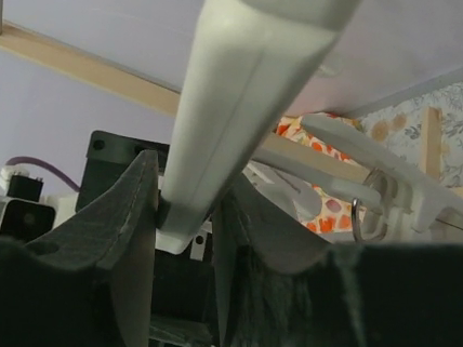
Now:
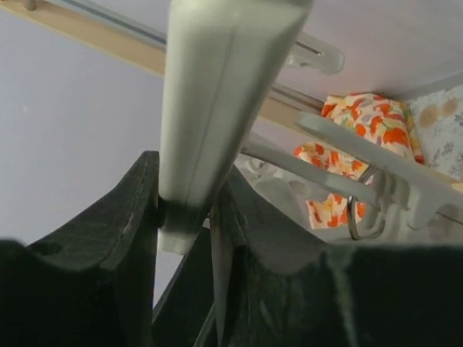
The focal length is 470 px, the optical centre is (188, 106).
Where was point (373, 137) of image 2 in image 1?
[331, 155]
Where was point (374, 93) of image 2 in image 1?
[326, 112]
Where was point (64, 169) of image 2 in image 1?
hidden
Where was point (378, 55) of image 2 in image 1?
[329, 76]
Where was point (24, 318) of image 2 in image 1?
on the gripper
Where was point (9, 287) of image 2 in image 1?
on the gripper
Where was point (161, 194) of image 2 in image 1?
on the gripper
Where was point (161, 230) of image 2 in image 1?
on the gripper
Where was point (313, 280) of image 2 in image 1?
on the gripper
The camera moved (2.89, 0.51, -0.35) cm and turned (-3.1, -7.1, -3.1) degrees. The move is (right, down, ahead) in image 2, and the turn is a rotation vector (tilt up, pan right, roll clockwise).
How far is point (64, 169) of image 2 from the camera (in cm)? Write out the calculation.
Match in image 1: hidden, so can't triangulate
Depth ≈ 83.1 cm
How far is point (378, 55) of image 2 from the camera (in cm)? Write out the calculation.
Match in image 1: (329, 76)
Lens distortion: small
Corrected for the turn = (329, 76) rotated by (3.1, 7.1, 3.1) degrees = (398, 58)
Disparity in x = 398 - 378 = 20 px
Pixels from centre = 398 - 188 = 210 px
Depth = (focal length × move right - pixels from centre × move ahead) / disparity = (470 × 2.89 - 210 × (-0.35)) / 20 = (1358.3 - (-73.5)) / 20 = 1431.8 / 20 = 71.6 cm
